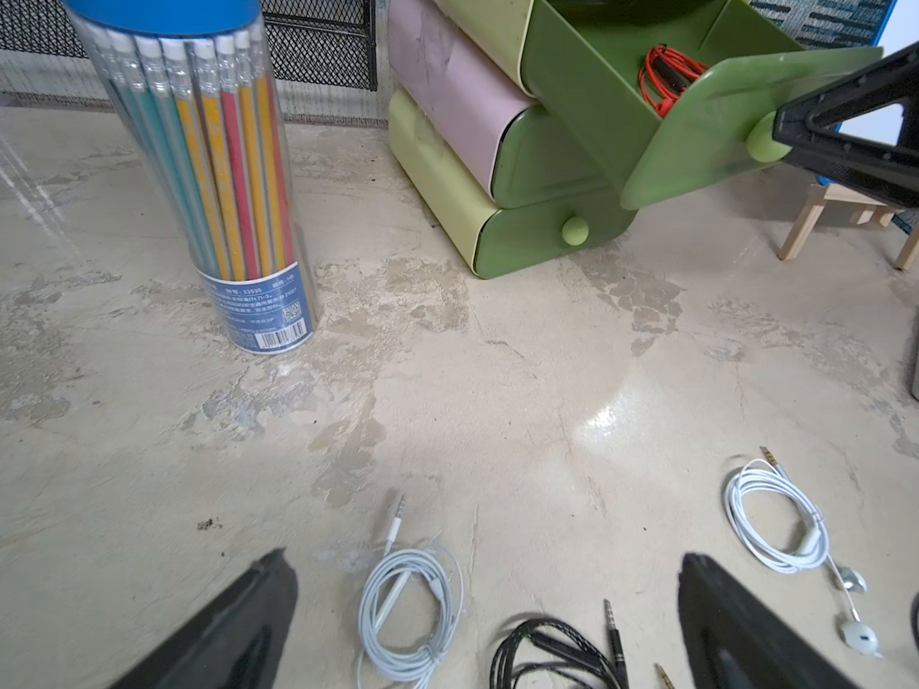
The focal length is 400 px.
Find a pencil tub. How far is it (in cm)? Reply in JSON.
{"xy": [179, 54], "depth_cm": 15.3}
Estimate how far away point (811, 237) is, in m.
0.528
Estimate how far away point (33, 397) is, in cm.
24.5
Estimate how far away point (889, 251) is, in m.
0.546
